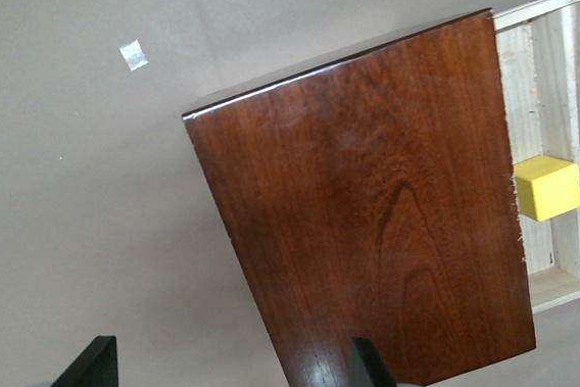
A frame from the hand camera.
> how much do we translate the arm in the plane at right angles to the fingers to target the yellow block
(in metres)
0.299 right; 0.059 up
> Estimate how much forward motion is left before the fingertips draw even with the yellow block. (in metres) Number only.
0.235
